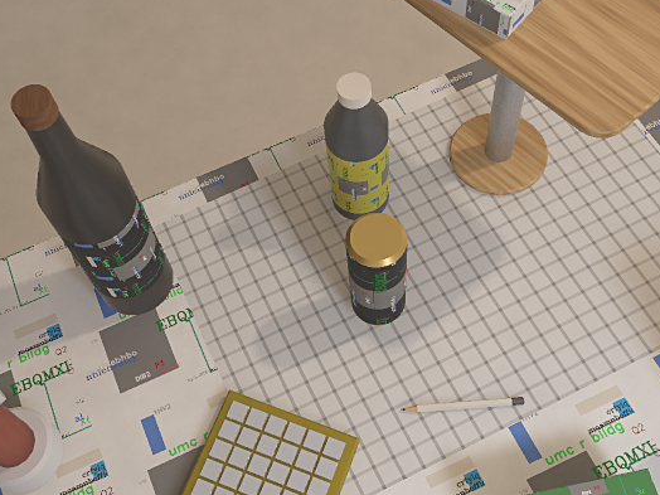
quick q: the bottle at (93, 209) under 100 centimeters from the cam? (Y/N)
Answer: Y
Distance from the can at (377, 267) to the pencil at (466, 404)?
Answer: About 16.6 centimeters
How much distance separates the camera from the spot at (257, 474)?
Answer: About 76.9 centimeters
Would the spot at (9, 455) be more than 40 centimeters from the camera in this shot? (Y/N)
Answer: Y
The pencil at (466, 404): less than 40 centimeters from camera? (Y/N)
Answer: N
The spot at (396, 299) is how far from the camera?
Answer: About 80.2 centimeters
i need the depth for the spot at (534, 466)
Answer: About 77.5 centimeters
